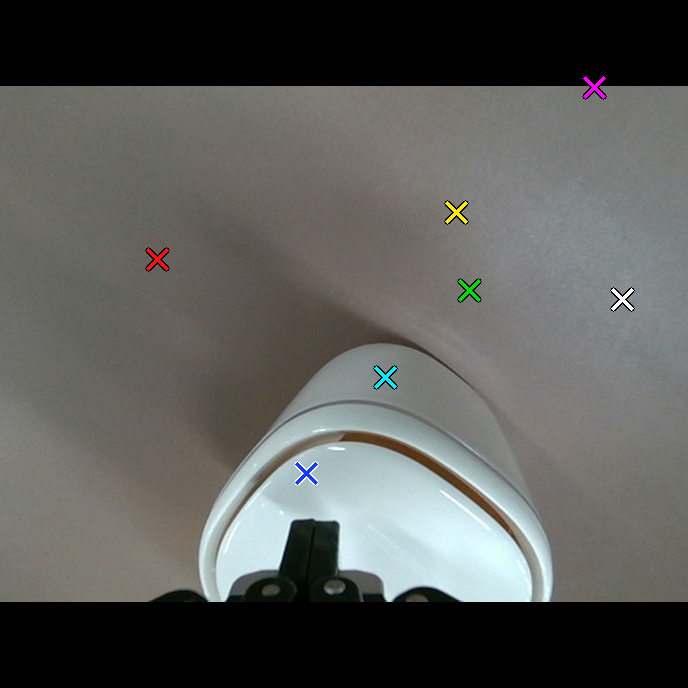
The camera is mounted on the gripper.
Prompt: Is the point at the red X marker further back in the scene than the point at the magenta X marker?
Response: Yes

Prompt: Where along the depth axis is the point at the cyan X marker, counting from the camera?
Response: Approximately 0.223 m

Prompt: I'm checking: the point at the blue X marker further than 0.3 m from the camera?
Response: No

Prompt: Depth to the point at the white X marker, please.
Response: Approximately 0.273 m

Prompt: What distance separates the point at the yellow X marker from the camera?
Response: Approximately 0.277 m

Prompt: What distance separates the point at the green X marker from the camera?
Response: Approximately 0.286 m

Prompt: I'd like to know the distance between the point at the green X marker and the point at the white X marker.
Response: Approximately 0.083 m

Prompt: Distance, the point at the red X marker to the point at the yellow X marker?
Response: Approximately 0.183 m

